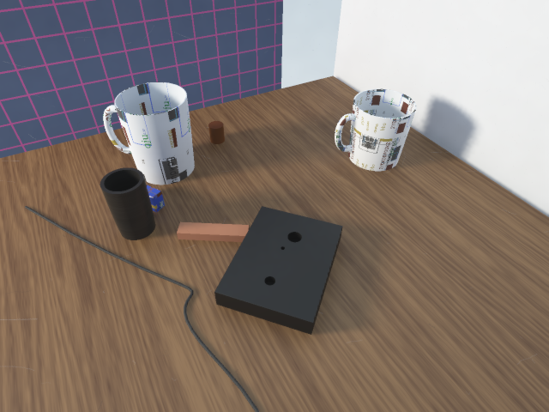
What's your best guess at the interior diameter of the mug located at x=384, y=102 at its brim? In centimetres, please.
8.7
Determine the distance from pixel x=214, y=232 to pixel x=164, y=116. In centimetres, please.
16.4
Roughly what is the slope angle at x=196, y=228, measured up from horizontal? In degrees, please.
0
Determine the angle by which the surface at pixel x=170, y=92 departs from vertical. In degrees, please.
1
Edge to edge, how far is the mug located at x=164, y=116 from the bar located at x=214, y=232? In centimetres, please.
9.7
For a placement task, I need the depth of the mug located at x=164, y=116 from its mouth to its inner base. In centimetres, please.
11.7
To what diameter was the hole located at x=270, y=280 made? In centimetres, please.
1.2
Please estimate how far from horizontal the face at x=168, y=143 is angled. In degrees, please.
87
